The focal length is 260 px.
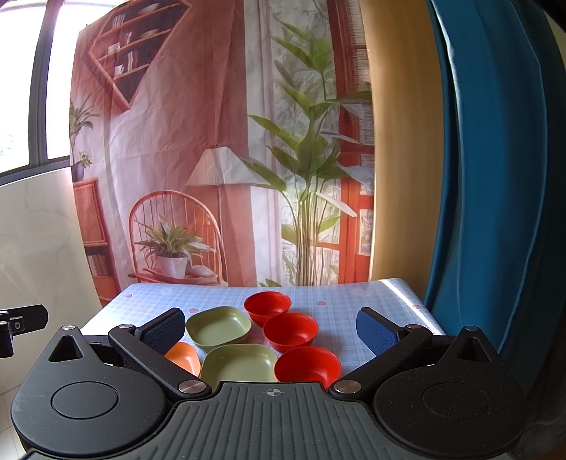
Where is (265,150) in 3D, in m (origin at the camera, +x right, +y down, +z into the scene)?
(-0.016, -0.307, 0.801)

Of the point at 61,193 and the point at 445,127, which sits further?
the point at 61,193

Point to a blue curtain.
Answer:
(495, 177)

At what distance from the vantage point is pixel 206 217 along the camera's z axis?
0.909 metres

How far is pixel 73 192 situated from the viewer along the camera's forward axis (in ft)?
3.246

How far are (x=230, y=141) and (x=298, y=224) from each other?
13.79 inches

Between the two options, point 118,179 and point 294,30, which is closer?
point 294,30

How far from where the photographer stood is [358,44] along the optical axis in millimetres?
631

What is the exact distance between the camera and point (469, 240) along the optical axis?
0.405 m

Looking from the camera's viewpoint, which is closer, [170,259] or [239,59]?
[239,59]

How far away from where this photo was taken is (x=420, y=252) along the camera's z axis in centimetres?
87.2

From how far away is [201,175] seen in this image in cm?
86.0

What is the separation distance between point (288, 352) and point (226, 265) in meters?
0.537

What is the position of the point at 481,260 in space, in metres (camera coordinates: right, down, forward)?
(0.394, 0.023, 0.379)

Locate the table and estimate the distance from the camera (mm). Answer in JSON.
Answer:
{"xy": [336, 304], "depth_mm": 719}

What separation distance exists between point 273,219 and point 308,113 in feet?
1.195

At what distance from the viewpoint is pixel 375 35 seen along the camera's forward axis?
2.083ft

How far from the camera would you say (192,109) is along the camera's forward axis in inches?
31.11

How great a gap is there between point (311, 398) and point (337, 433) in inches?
0.49
